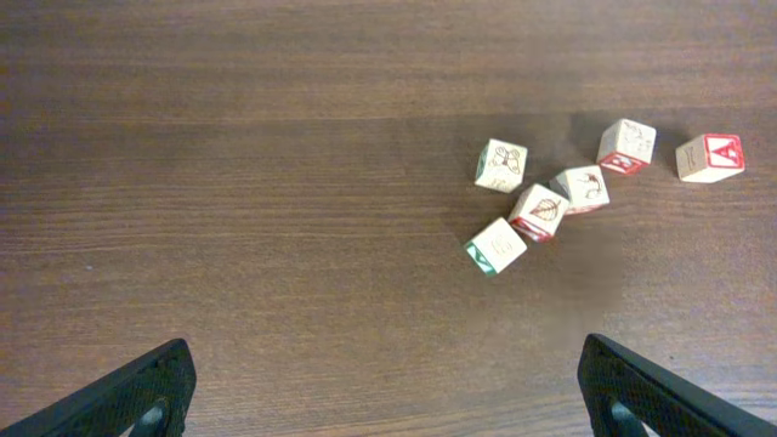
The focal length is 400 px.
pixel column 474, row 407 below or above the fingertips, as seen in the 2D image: Below.
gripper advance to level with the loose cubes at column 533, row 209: 19.9 cm.
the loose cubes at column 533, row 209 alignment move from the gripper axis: 10.9 cm to the right; 5.1 cm down.
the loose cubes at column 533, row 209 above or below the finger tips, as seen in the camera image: Above.
